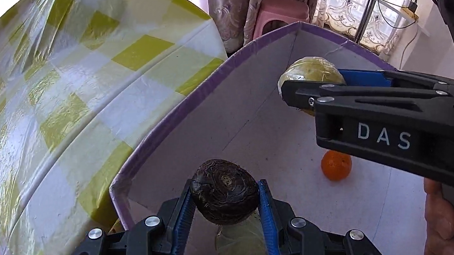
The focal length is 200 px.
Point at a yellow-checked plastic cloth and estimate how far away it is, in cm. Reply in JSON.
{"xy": [96, 54], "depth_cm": 19.1}
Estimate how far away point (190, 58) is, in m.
0.175
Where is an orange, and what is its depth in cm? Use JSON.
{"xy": [335, 165], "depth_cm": 20.3}
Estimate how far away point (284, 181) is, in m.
0.223
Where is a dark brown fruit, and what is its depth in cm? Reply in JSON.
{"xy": [224, 192], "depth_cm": 10.1}
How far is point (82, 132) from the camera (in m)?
0.129
